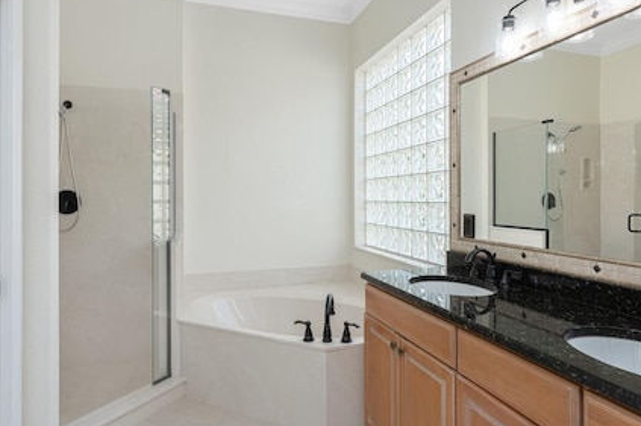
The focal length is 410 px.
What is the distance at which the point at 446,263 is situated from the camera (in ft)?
7.68

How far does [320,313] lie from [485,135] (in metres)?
1.86

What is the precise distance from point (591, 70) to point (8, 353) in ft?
7.98

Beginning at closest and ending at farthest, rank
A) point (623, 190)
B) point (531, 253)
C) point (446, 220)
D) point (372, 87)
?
point (623, 190)
point (531, 253)
point (446, 220)
point (372, 87)

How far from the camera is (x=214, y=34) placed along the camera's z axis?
11.0 ft

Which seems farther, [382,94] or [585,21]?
[382,94]

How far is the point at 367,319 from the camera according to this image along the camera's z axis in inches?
83.1

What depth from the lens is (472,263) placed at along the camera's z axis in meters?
1.96

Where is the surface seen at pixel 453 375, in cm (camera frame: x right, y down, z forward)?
(45, 54, 141)

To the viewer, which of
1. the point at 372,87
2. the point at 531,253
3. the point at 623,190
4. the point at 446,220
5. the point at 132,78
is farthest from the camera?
the point at 372,87

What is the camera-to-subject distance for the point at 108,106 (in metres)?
2.77

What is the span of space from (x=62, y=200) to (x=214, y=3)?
195cm

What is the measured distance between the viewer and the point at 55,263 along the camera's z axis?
1747 millimetres

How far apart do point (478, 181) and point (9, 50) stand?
6.98 feet

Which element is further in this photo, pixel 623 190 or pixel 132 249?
pixel 132 249

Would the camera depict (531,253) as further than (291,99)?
No

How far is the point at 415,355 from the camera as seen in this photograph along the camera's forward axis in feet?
5.39

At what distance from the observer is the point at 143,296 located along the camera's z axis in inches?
109

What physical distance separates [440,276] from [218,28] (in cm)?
269

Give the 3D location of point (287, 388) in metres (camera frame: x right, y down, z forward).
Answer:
(-0.20, 1.01, 2.37)

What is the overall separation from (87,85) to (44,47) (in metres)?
1.32

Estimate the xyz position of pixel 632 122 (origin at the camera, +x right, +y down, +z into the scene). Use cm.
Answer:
(104, -31, 140)

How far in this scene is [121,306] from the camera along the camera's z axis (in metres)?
2.77
